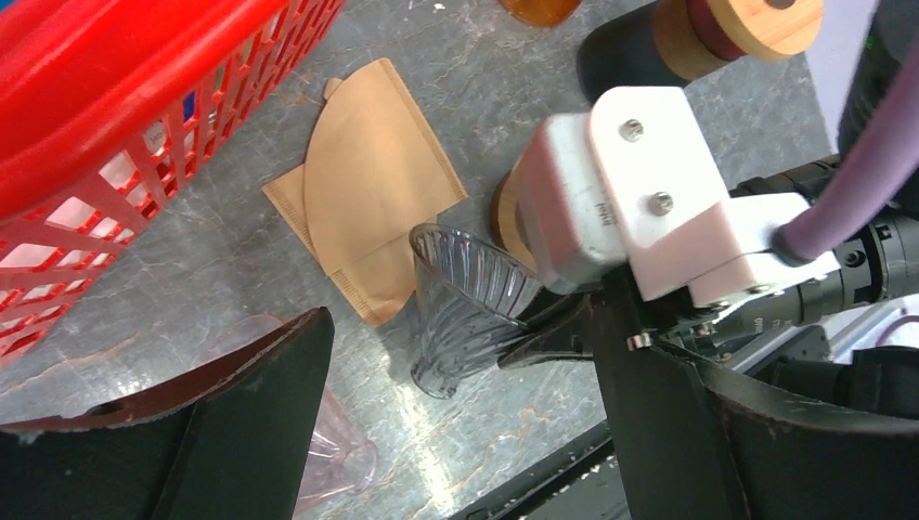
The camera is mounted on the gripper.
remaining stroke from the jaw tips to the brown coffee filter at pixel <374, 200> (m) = 0.150
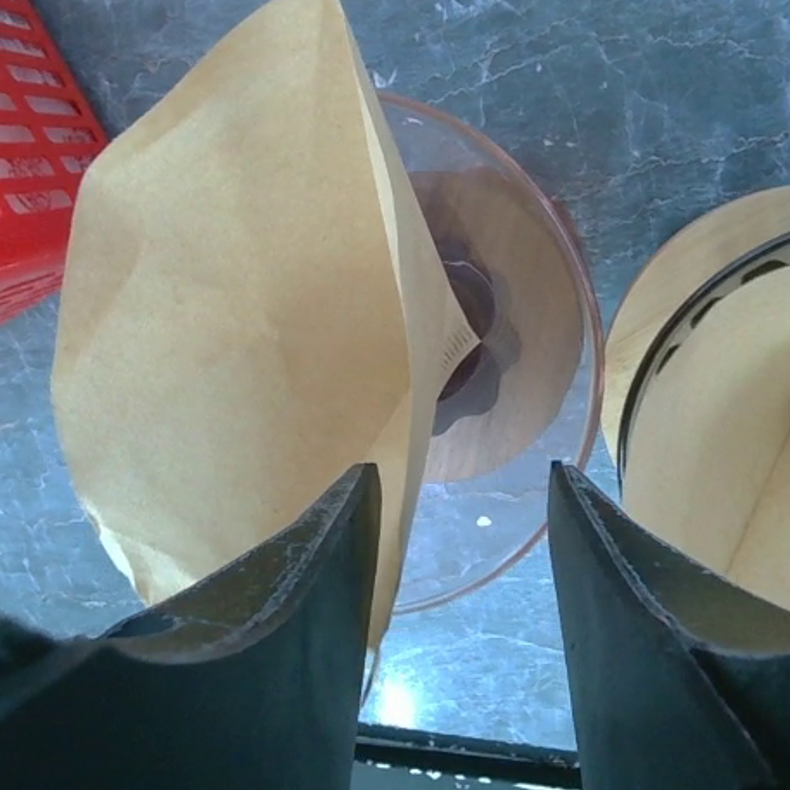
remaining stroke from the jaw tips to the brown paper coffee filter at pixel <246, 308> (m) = 0.023
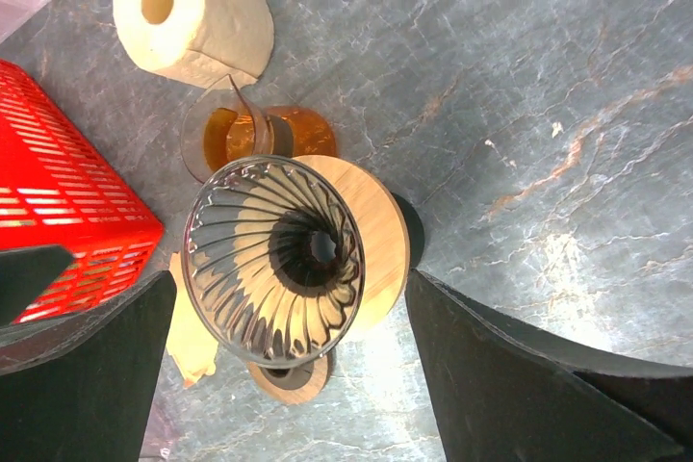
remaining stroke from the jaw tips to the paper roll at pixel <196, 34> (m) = 0.259
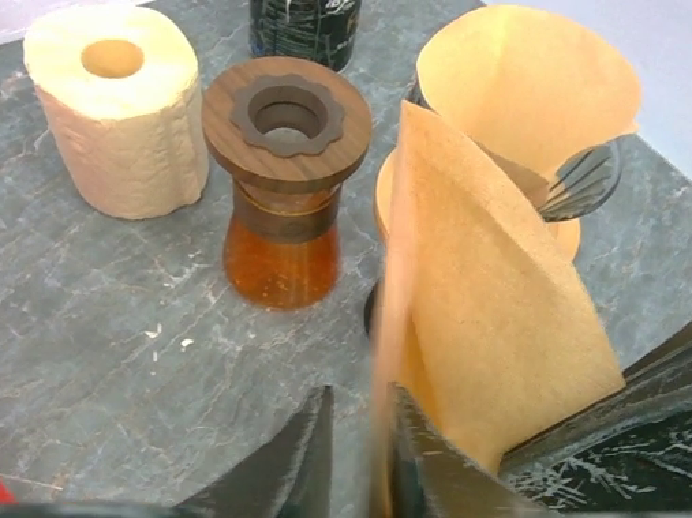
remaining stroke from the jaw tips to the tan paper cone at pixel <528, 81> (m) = 0.211
